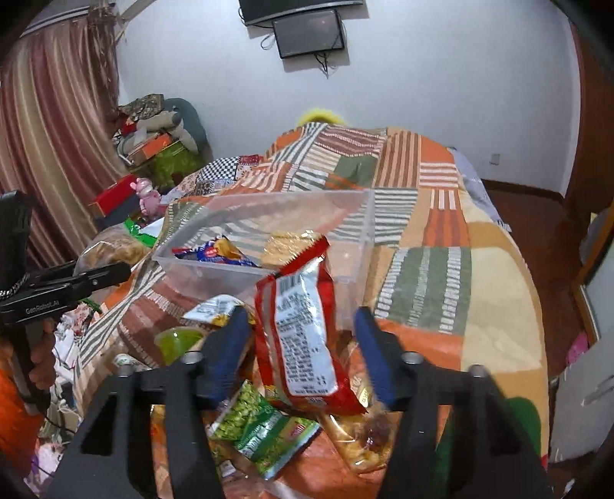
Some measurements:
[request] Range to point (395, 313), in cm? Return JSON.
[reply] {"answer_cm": 22}
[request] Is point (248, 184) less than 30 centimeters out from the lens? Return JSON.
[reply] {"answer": false}
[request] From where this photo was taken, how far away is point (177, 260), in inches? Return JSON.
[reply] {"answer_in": 10}
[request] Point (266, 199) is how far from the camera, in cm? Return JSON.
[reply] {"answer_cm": 34}
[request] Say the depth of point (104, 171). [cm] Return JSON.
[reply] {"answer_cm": 126}
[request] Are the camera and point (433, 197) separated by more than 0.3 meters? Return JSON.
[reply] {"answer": true}
